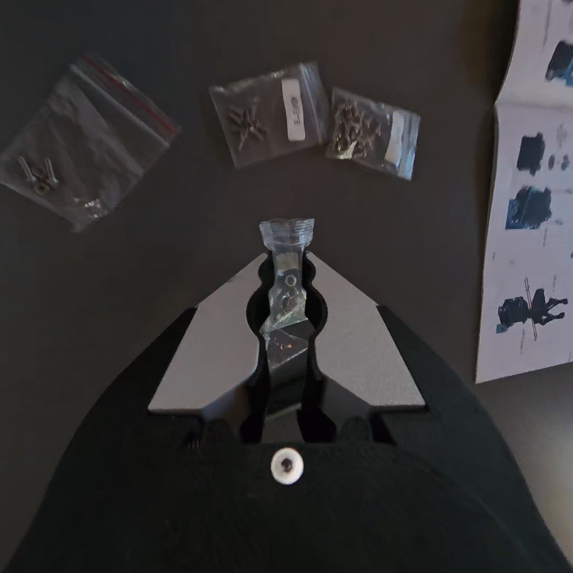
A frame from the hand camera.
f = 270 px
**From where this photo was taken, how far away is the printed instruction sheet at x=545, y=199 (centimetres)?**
About 20.3 centimetres.

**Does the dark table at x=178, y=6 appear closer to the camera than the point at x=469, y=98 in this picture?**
Yes.

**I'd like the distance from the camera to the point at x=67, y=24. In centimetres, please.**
About 11.9 centimetres.

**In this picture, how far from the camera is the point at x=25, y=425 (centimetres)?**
About 14.5 centimetres.

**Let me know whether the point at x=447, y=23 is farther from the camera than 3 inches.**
Yes.

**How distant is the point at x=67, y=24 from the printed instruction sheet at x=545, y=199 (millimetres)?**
About 314 millimetres.

